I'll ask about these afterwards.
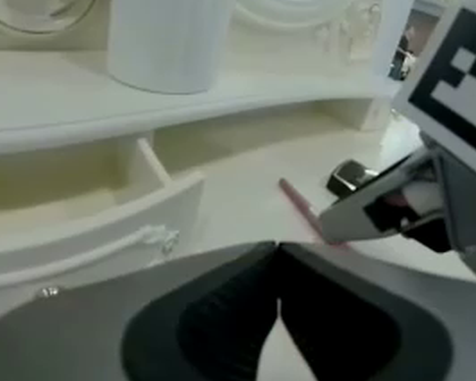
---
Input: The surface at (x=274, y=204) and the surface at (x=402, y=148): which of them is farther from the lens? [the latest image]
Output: The more distant is the surface at (x=402, y=148).
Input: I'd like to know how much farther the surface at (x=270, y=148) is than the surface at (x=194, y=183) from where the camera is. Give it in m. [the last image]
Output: Estimated 0.19 m.
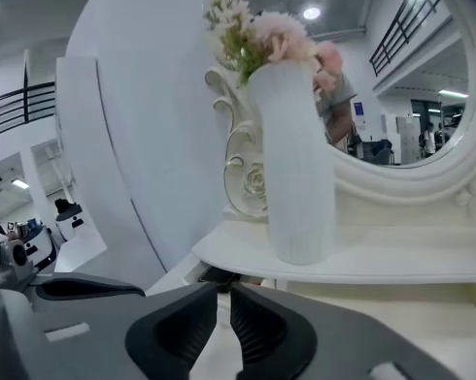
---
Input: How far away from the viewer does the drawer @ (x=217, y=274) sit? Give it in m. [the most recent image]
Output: The camera is 0.24 m from the drawer @ (x=217, y=274).
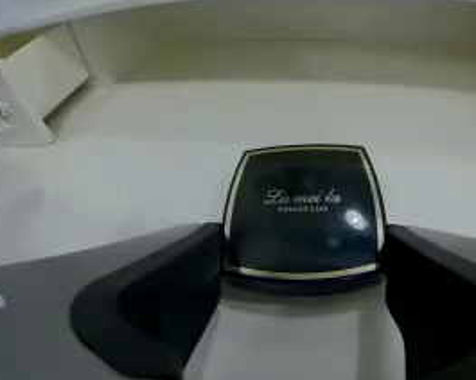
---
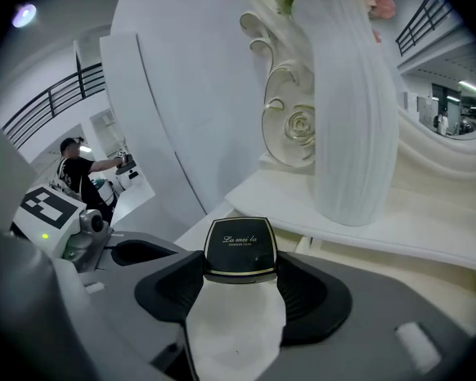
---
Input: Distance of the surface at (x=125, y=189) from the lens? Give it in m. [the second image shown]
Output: I'd estimate 0.69 m.
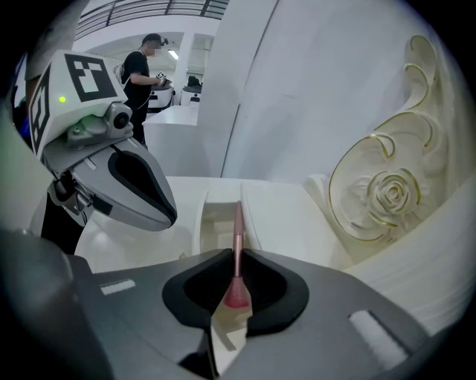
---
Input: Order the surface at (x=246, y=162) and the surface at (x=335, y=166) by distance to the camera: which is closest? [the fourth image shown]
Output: Pretty sure it's the surface at (x=335, y=166).
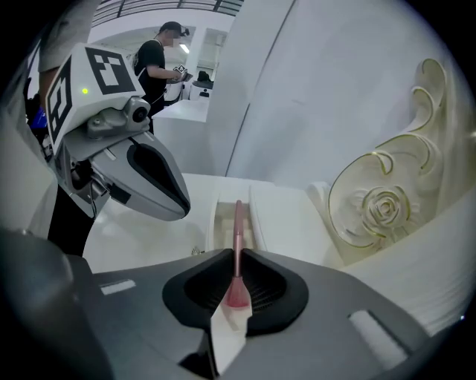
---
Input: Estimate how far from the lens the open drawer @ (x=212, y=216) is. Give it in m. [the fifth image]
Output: Approximately 0.16 m.
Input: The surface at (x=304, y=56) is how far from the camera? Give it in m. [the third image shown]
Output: The camera is 0.21 m from the surface at (x=304, y=56).
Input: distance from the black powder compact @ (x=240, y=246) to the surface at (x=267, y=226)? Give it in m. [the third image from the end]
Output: approx 0.03 m
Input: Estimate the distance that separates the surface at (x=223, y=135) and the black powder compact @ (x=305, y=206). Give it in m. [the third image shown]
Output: Looks like 0.09 m.
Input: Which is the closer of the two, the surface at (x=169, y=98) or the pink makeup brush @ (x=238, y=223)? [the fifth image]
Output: That's the pink makeup brush @ (x=238, y=223).
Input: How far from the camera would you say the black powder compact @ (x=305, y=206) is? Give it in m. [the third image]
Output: Somewhere near 0.11 m.
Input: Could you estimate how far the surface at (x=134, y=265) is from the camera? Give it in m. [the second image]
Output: Close to 0.67 m.
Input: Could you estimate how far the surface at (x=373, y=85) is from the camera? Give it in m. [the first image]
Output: 0.42 m, roughly.
